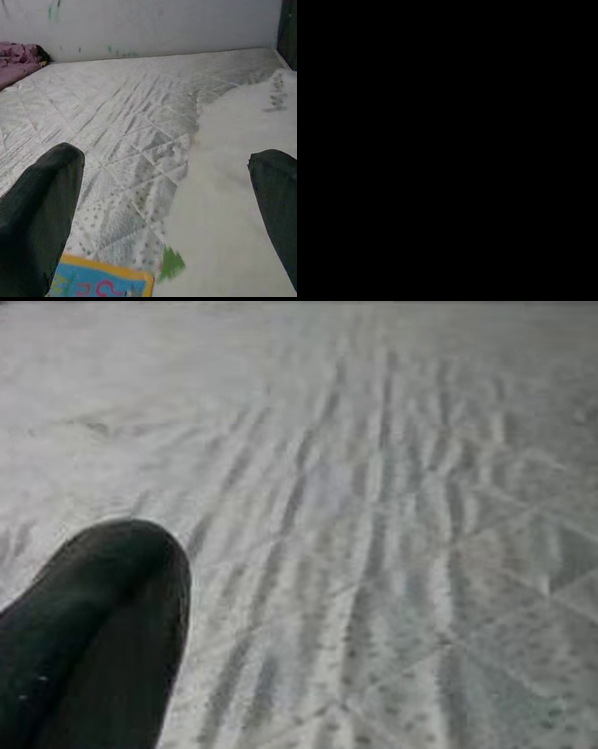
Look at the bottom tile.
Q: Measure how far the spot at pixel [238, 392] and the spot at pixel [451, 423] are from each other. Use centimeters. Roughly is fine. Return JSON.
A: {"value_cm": 27}
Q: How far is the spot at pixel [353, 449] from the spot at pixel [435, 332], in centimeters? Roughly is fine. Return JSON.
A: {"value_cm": 43}
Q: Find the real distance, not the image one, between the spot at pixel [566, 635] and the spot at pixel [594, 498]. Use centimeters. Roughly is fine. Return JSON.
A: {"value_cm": 22}
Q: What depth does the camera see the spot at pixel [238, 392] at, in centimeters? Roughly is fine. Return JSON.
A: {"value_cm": 103}
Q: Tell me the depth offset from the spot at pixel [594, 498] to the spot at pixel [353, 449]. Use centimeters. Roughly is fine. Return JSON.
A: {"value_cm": 12}
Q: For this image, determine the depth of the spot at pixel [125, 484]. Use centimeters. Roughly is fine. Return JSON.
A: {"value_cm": 82}
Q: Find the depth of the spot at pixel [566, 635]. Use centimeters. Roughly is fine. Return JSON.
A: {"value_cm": 57}
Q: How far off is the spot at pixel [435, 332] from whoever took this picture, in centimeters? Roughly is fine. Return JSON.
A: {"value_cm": 122}
